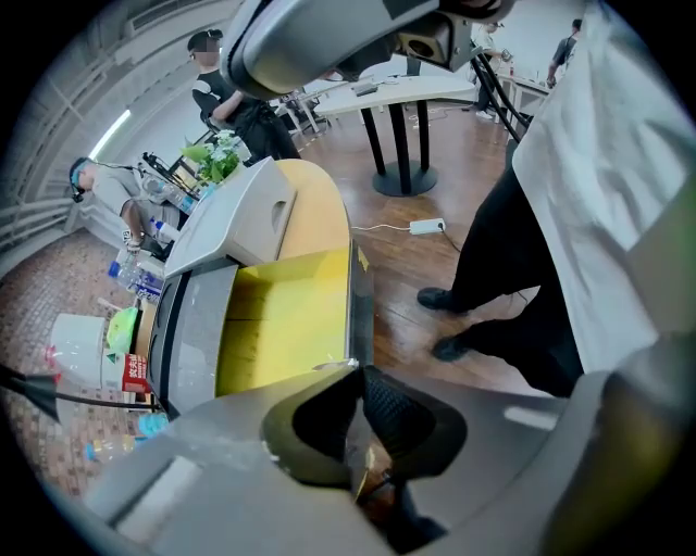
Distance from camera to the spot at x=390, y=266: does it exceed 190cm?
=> No
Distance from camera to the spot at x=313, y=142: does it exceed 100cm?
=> Yes
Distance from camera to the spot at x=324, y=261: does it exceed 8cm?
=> Yes
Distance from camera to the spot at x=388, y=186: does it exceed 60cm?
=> Yes
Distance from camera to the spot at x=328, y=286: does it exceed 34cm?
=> No
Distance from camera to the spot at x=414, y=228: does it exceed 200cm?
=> No
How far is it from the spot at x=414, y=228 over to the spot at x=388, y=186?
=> 51.1cm
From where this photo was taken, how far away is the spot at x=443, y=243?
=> 94.8cm
